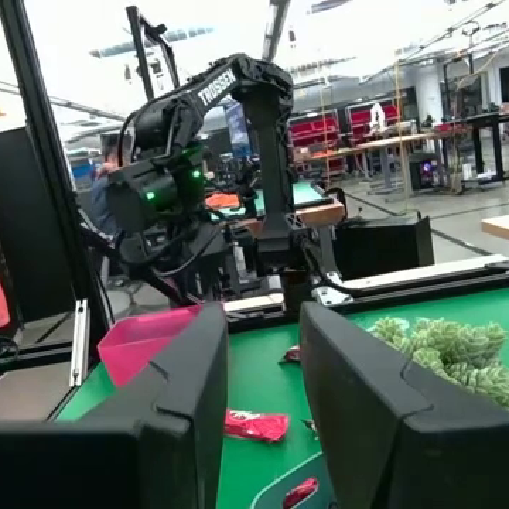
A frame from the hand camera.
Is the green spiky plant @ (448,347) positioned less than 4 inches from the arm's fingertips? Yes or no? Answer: No
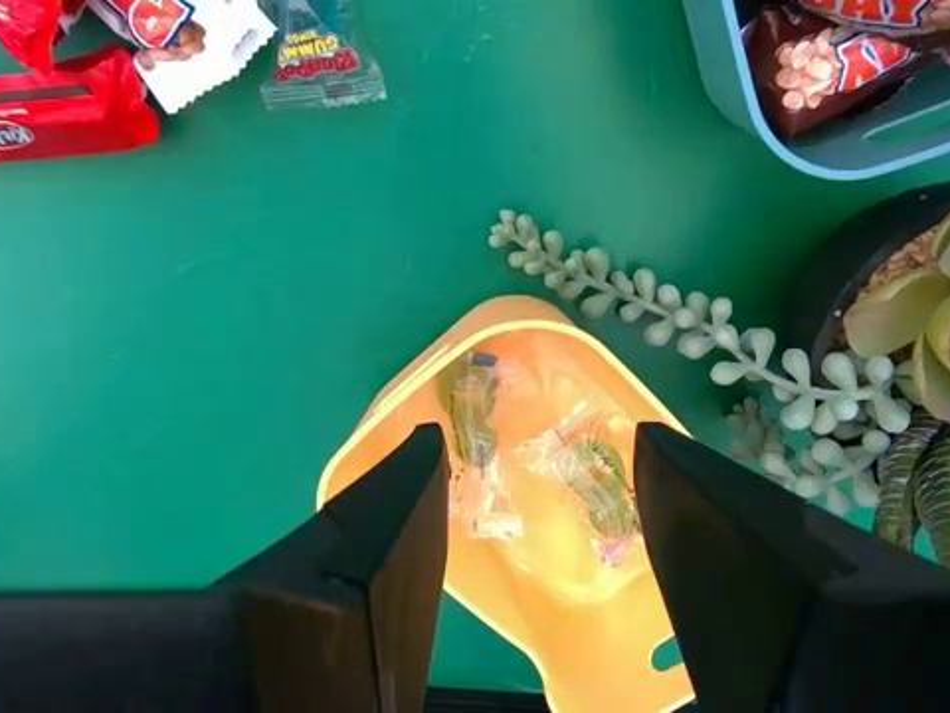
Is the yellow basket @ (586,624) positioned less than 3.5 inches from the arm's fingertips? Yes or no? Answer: No
